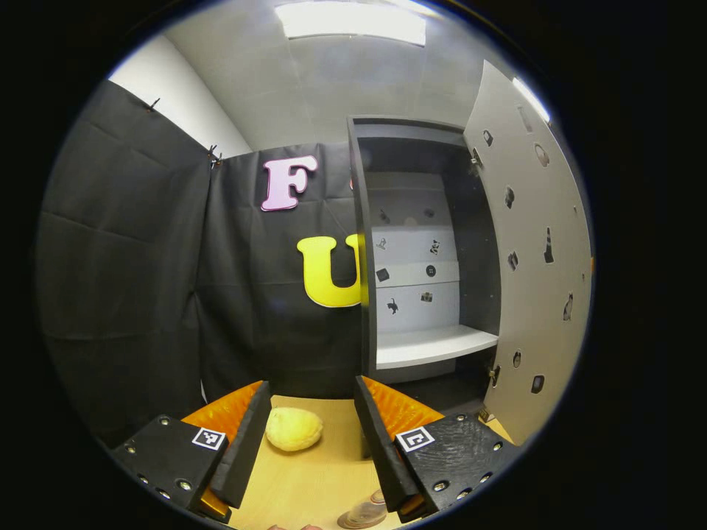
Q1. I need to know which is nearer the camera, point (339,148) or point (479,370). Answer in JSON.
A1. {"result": "point (479,370)"}

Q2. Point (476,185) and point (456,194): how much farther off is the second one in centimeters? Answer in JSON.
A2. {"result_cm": 15.1}

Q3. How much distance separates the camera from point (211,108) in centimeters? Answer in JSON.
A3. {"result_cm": 166.7}

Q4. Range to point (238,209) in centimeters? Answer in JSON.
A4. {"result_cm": 109.0}

